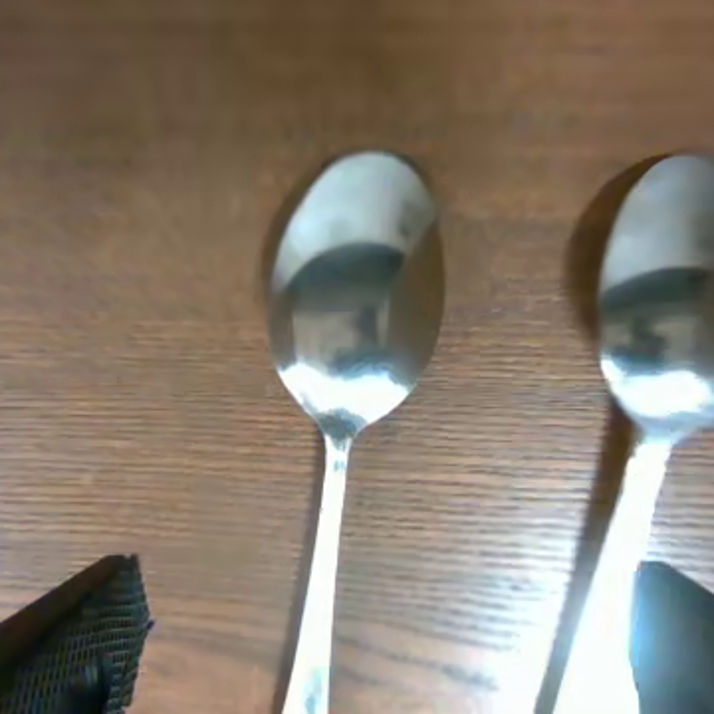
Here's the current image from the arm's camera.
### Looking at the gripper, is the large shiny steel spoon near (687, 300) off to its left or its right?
right

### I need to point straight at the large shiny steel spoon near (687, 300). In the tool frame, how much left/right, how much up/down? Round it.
7cm right, 2cm up

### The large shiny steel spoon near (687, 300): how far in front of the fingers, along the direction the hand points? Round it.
7cm

